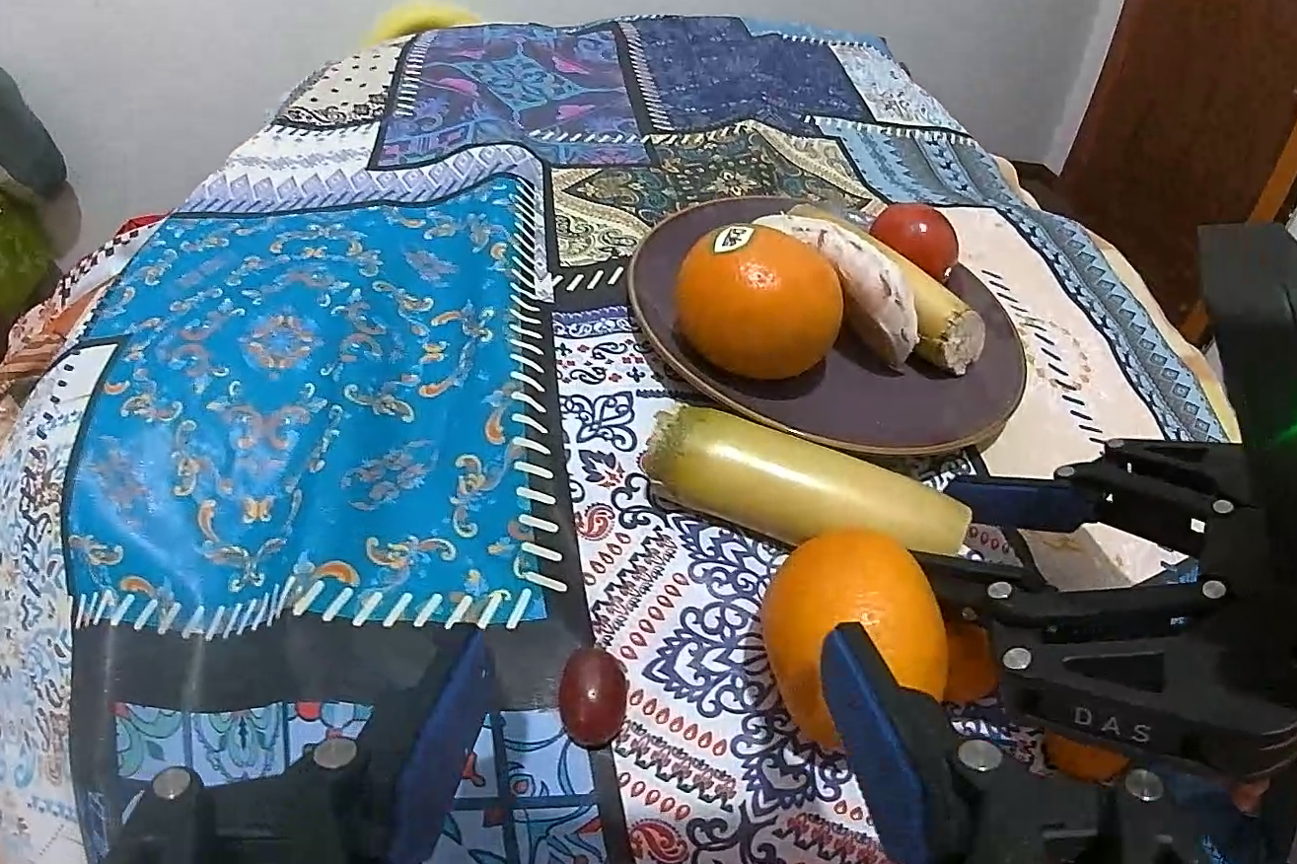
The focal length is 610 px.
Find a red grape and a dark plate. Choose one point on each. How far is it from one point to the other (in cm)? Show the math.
Red grape: at (592, 698), depth ≈ 15.9 cm
Dark plate: at (856, 403), depth ≈ 24.2 cm
Gap in the image plane ≈ 13.6 cm
Depth gap = 24.2 - 15.9 = 8.3 cm
Straight-line distance = √(gap in the image plane² + depth gap²) = √(13.6² + 8.3²) = 15.9 cm
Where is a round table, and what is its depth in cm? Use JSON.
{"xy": [303, 394], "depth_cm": 21.5}
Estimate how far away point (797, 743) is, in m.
0.165
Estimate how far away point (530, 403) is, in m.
0.221
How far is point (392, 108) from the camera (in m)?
0.355
